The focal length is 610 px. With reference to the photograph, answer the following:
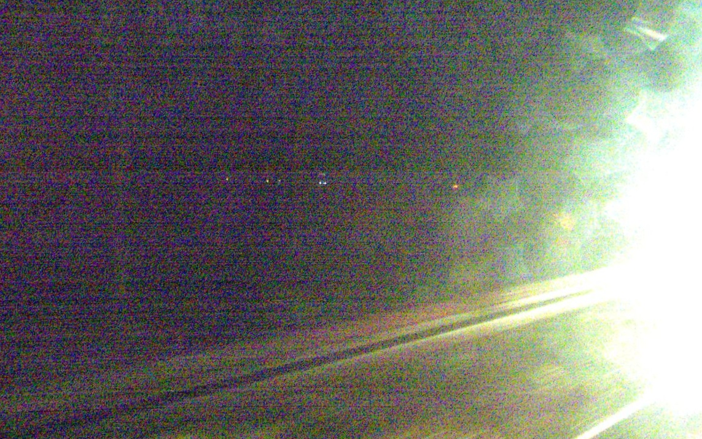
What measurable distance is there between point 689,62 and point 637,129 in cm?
360

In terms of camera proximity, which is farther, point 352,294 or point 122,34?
point 352,294

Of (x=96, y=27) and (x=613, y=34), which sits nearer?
(x=96, y=27)

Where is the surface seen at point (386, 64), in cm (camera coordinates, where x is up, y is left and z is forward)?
(828, -195, 3355)

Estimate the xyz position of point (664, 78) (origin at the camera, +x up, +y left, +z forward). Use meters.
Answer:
(5.52, -12.68, 25.59)

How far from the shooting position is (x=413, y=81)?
32733 millimetres

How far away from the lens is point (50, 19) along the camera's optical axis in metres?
5.55

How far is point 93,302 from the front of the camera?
26071mm

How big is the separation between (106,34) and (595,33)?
2621 cm

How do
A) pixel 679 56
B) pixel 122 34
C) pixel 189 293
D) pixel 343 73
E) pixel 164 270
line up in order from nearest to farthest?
1. pixel 122 34
2. pixel 164 270
3. pixel 189 293
4. pixel 679 56
5. pixel 343 73

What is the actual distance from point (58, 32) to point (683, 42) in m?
25.7

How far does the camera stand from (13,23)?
16.8 ft

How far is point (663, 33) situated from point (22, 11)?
26.9 m

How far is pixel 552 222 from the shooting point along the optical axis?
15411 millimetres

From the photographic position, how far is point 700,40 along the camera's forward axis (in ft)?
79.8

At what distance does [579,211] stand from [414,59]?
18182 mm

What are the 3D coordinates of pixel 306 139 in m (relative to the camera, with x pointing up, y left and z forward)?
(1.19, 0.69, 9.32)

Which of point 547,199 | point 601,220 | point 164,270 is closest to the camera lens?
point 164,270

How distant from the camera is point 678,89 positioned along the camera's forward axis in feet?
85.3

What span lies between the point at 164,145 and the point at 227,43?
202ft

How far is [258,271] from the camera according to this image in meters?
9.03

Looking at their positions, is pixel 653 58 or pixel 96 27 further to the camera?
pixel 653 58

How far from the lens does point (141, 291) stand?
22244mm
